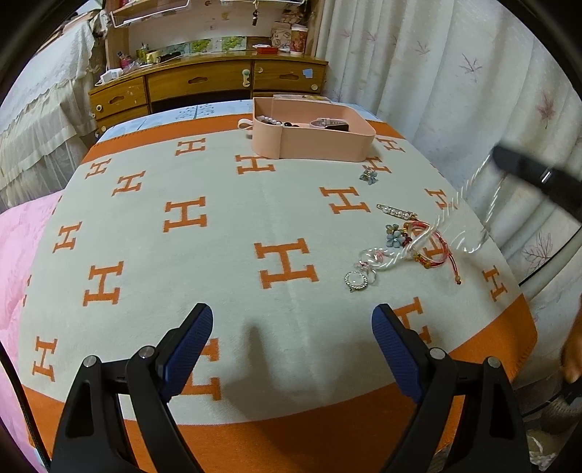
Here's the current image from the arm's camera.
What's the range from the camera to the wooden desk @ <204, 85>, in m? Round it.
0.75 m, roughly.
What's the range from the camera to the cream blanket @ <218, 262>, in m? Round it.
0.18 m, roughly.
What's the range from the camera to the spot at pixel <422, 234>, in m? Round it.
0.22 m, roughly.
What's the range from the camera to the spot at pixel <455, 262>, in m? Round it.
0.21 m, roughly.
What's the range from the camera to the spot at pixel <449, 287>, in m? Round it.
0.19 m, roughly.
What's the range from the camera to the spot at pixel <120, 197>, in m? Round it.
0.21 m, roughly.
